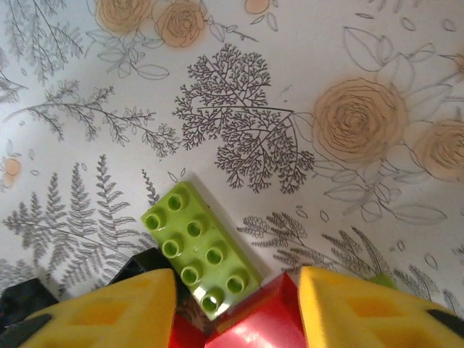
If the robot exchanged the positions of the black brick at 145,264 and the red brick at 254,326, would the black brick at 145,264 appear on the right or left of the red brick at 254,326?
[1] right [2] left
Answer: [1] right
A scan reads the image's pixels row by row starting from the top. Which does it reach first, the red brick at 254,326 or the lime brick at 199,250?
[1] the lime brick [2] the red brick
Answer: [1] the lime brick
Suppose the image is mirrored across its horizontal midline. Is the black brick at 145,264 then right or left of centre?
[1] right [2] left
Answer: [2] left
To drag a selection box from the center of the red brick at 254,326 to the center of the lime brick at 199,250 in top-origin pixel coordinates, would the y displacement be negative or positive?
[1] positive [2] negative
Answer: [2] negative
